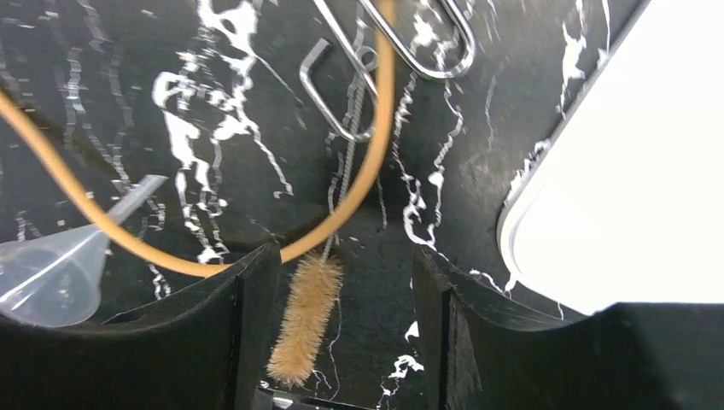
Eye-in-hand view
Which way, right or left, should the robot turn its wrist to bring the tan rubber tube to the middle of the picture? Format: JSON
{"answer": "left"}
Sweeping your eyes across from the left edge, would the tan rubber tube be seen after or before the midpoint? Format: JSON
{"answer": "before"}
